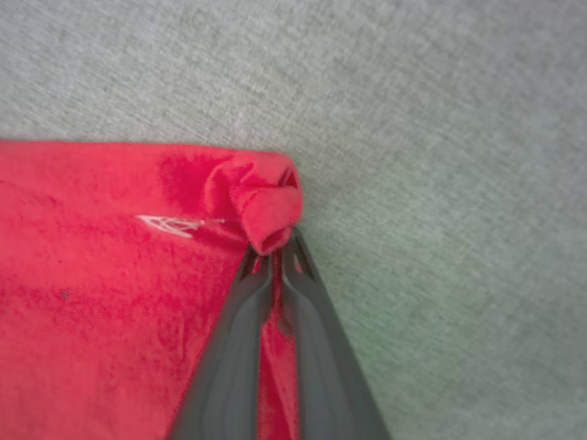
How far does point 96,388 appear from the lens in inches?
4.05

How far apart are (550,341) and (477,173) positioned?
69 mm

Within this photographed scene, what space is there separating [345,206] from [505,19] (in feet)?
0.220

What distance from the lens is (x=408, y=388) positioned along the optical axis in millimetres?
112

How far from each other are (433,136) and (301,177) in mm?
39

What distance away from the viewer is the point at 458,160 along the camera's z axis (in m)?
0.090

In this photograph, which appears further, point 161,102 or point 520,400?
point 520,400

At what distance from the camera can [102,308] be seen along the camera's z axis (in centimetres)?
9.6

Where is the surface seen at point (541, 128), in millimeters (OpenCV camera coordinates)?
(72, -27, 89)

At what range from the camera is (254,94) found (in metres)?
0.083

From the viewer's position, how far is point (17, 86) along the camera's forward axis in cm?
8.1

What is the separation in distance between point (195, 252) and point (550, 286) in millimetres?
116

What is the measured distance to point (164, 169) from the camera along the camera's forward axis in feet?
0.274

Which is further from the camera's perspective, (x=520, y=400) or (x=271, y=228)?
(x=520, y=400)

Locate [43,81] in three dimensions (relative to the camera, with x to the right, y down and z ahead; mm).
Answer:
(-74, -41, 81)

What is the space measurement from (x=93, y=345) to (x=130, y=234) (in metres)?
0.045

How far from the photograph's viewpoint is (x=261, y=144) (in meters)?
0.086

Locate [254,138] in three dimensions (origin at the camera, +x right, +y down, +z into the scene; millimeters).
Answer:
(-11, -24, 86)

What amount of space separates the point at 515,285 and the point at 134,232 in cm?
12.4

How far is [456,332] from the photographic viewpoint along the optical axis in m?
0.105
